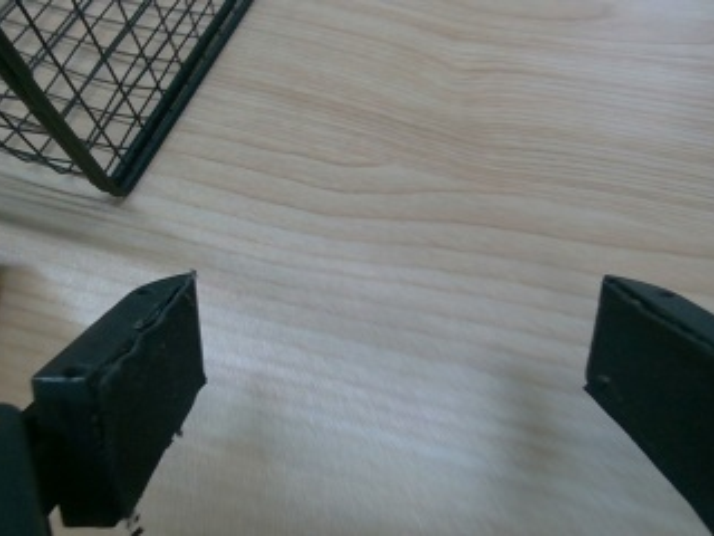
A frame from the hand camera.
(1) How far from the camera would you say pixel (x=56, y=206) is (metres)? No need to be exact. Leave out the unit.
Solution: 0.14
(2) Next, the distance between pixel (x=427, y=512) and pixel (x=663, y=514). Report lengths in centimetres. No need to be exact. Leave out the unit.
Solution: 5
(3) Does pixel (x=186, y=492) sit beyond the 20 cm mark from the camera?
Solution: No
